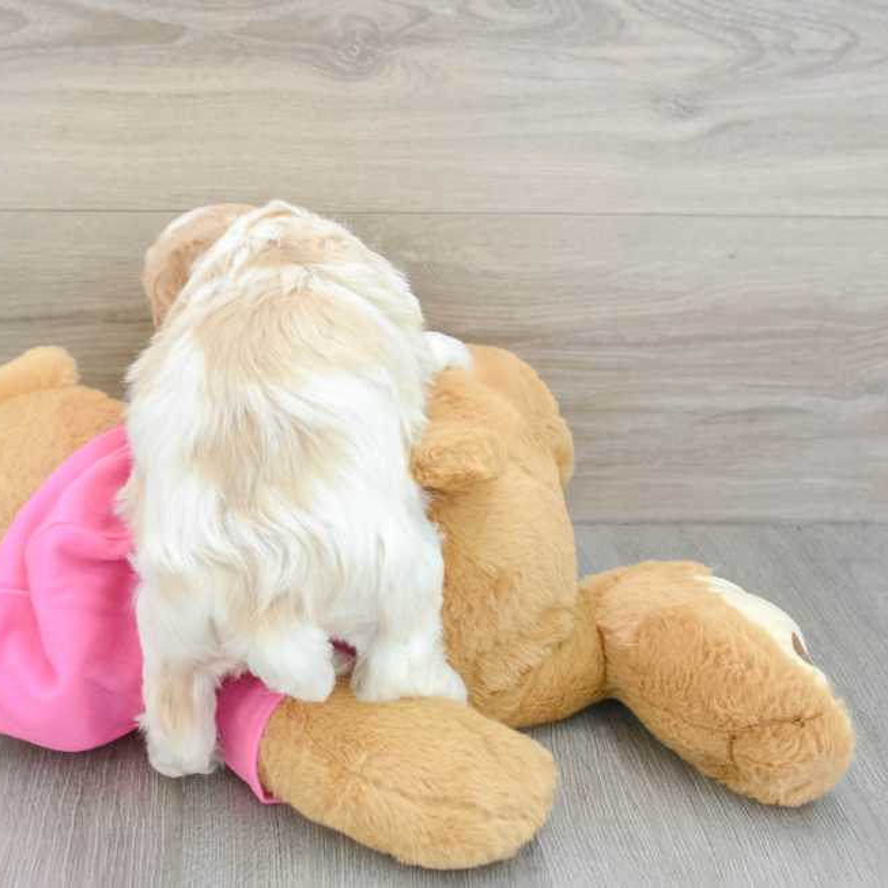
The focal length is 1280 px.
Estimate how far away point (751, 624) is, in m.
0.598
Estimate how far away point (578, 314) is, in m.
0.771
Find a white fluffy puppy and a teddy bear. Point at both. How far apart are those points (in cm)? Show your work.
White fluffy puppy: pixel (279, 471), depth ≈ 52.0 cm
Teddy bear: pixel (351, 747), depth ≈ 56.5 cm
Difference across the image ≈ 12.7 cm
Depth difference = 56.5 − 52.0 = 4.5 cm
Total distance = √(difference across the image² + depth difference²) = √(12.7² + 4.5²) = 13.5 cm
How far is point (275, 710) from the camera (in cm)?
58.6
